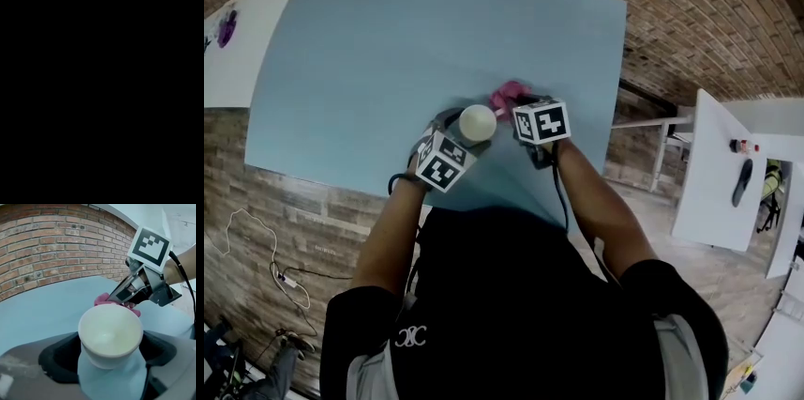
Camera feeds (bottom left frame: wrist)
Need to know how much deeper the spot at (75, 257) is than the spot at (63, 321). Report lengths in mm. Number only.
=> 270
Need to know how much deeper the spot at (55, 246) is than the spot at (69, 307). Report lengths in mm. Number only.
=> 95
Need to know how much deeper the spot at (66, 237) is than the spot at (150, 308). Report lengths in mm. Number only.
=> 120
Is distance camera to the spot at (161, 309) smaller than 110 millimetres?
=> No.
